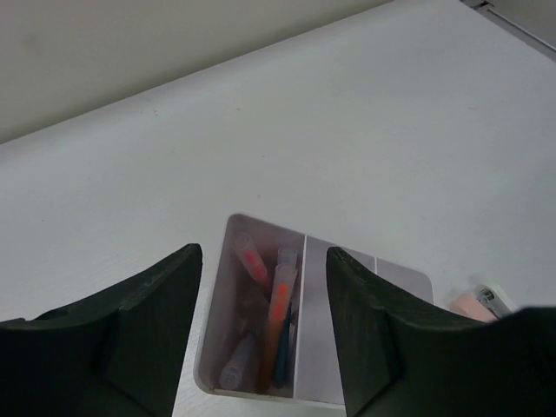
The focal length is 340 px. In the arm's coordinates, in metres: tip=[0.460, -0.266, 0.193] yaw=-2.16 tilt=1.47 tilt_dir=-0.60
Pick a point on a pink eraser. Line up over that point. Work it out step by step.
Pink eraser: pixel (466, 306)
Where the gripper would land: (261, 313)
Gap right in the picture ~ 0.172 m
Gap up in the picture ~ 0.025 m
Picture right, in the arm's axes = (cos(yaw), sin(yaw)) = (cos(-2.16), sin(-2.16)) = (-0.556, -0.831)
Picture up, in the arm's axes = (-sin(yaw), cos(yaw)) = (0.831, -0.556)
Move = gap right * picture right + gap up * picture up = 0.172 * (-0.556, -0.831) + 0.025 * (0.831, -0.556) = (-0.075, -0.157) m
Target = tip + move = (0.460, -0.266) + (-0.075, -0.157) = (0.385, -0.423) m
Length of the move = sqrt((-0.075)**2 + (-0.157)**2) = 0.174 m
Lined up to begin with (within 0.02 m)? 0.174 >= 0.02, so no
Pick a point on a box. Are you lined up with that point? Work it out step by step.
Box: pixel (314, 384)
Where the gripper would land: (261, 313)
Gap right in the picture ~ 0.029 m
Gap up in the picture ~ -0.044 m
Picture right, in the arm's axes = (cos(yaw), sin(yaw)) = (cos(-2.16), sin(-2.16)) = (-0.556, -0.831)
Picture up, in the arm's axes = (-sin(yaw), cos(yaw)) = (0.831, -0.556)
Move = gap right * picture right + gap up * picture up = 0.029 * (-0.556, -0.831) + (-0.044) * (0.831, -0.556) = (-0.053, 0.000) m
Target = tip + move = (0.460, -0.266) + (-0.053, 0.000) = (0.407, -0.266) m
Length of the move = sqrt((-0.053)**2 + 0.000**2) = 0.053 m
Lined up (within 0.02 m)? 0.053 >= 0.02, so no
